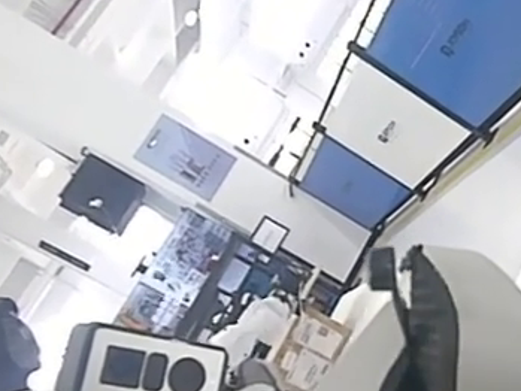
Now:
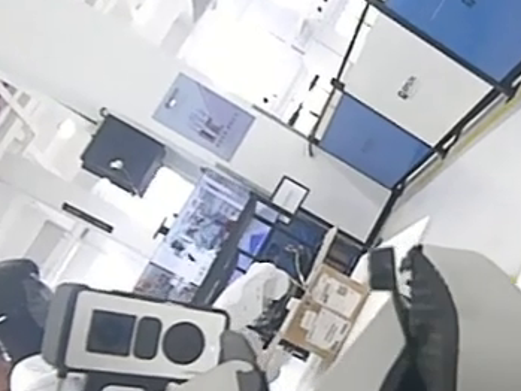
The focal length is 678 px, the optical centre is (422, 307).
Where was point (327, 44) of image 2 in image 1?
[309, 88]
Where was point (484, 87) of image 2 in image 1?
[462, 132]
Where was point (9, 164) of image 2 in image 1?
out of view
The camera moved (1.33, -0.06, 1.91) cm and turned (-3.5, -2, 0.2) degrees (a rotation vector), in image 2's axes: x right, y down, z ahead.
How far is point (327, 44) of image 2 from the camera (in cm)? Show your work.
Match in image 1: (309, 88)
Lens distortion: small
Corrected for the turn = (309, 88) rotated by (3.5, 2, -0.2) degrees = (330, 43)
Disparity in x = 330 − 327 = 3 px, too small to triangulate
Depth by eye ≈ 620.7 cm
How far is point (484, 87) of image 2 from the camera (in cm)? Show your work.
Match in image 1: (462, 132)
Lens distortion: small
Corrected for the turn = (462, 132) rotated by (3.5, 2, -0.2) degrees = (486, 86)
Disparity in x = 486 − 484 = 2 px, too small to triangulate
Depth by eye ≈ 425.1 cm
